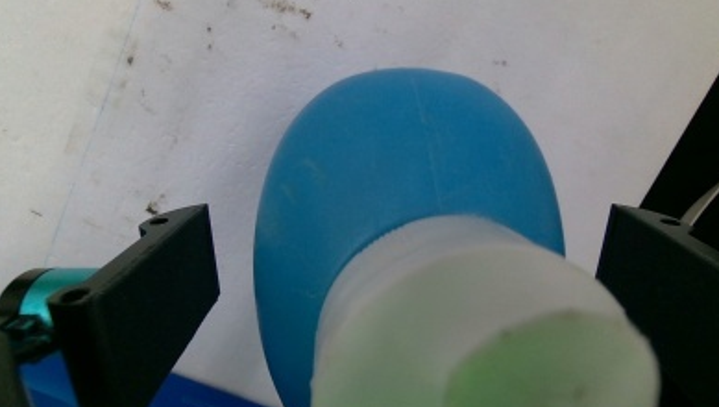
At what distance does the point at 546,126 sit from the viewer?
0.225m

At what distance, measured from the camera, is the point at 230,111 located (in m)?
0.210

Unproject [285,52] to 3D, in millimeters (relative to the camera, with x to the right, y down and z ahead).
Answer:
(-38, -77, 207)

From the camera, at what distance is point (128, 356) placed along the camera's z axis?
6.6 centimetres

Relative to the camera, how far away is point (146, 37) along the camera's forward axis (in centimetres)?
20.0

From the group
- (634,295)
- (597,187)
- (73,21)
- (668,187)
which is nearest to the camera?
(634,295)

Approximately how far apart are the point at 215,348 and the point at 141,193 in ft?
0.319

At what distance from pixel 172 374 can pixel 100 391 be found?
19.6 cm

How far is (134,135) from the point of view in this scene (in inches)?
8.21

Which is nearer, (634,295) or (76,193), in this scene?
(634,295)

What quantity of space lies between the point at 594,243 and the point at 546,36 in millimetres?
126

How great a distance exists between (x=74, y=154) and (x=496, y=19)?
0.230 m

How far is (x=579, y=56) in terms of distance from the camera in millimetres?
219

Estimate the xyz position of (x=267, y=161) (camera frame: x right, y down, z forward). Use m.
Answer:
(-0.049, -0.022, 0.217)

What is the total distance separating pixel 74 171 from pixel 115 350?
18.6cm

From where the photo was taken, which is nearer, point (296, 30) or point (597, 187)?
point (296, 30)

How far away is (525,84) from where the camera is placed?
220mm

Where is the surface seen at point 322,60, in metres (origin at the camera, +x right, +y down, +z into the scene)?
(-0.019, -0.074, 0.209)

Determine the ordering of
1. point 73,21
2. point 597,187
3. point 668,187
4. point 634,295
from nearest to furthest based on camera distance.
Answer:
point 634,295 → point 73,21 → point 597,187 → point 668,187

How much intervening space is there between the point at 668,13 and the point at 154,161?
290 millimetres

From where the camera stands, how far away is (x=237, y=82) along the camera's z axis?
208mm

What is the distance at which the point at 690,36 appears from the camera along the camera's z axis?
0.221 metres

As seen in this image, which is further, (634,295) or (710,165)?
(710,165)
